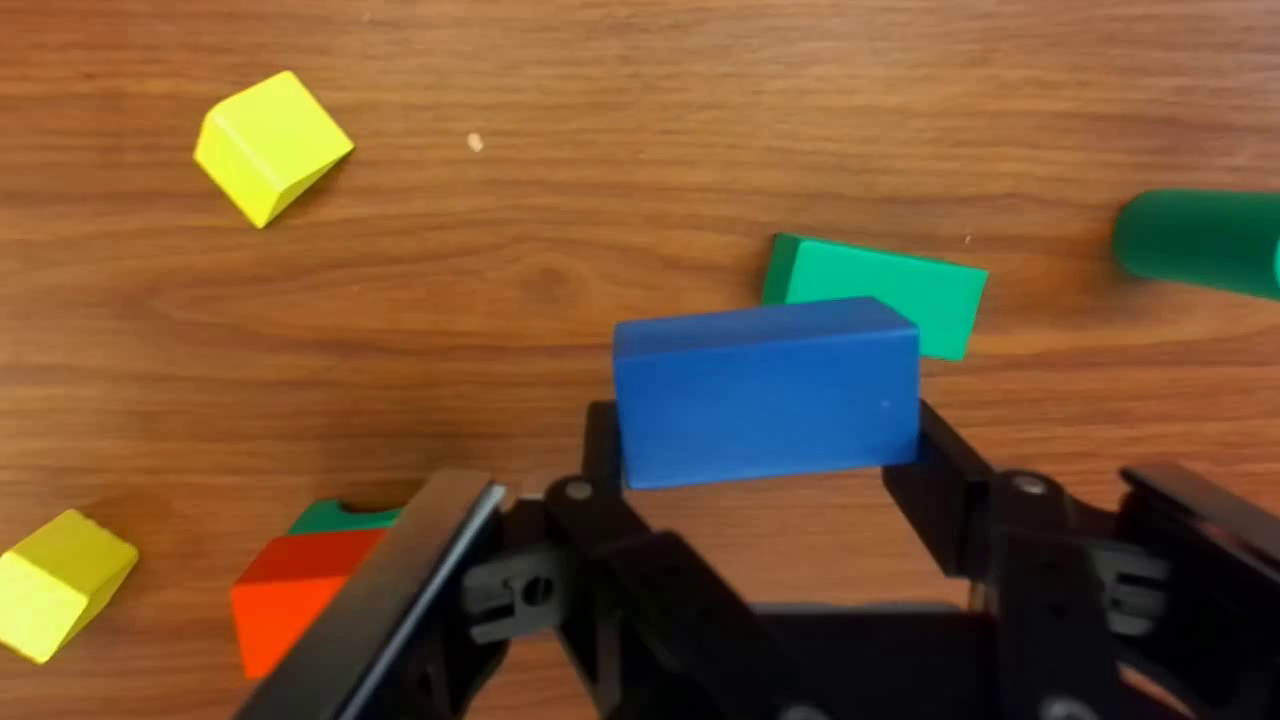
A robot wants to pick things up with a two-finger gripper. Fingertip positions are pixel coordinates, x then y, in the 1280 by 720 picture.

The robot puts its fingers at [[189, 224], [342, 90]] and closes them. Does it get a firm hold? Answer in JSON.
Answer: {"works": false, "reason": "slips"}

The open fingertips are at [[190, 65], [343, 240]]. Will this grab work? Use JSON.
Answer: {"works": true}

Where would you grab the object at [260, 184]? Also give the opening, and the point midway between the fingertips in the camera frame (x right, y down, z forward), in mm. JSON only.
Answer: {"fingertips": [[211, 82], [331, 217]], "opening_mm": 53, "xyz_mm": [-119, -68, 237]}

